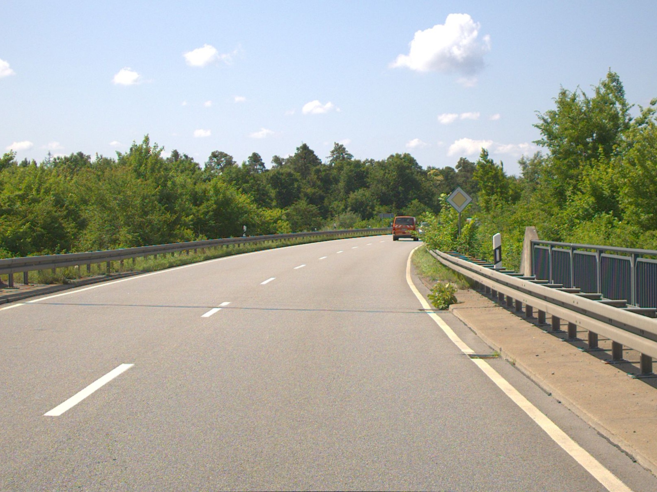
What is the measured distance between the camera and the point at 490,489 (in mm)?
8255

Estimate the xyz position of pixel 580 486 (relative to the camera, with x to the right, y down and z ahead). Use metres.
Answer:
(1.47, 1.40, 8.23)

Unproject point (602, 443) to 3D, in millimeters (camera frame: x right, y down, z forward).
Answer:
(1911, 1373, 9833)

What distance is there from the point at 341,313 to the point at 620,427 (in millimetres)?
14347

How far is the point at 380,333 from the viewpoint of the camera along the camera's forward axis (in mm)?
19670

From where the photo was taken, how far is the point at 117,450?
9.46 meters

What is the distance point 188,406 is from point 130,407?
0.48 metres

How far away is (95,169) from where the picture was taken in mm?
68214

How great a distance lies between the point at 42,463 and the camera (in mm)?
8737

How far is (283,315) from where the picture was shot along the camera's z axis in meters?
23.5

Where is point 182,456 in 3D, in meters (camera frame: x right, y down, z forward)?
(-0.95, 1.37, 9.22)

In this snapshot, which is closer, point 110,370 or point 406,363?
point 110,370

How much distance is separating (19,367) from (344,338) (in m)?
5.53

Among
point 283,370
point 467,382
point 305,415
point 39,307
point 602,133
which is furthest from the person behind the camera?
point 602,133

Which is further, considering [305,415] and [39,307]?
[39,307]

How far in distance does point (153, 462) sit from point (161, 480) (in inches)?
25.4

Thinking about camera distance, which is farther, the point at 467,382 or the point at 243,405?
the point at 467,382

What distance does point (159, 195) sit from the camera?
6450 cm

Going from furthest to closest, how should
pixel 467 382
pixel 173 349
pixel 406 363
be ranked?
pixel 173 349
pixel 406 363
pixel 467 382

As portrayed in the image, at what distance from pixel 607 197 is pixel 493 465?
109 feet

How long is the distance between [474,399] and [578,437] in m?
2.32

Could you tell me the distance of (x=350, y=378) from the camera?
13989 millimetres

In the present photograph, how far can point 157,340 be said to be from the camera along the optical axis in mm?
18259
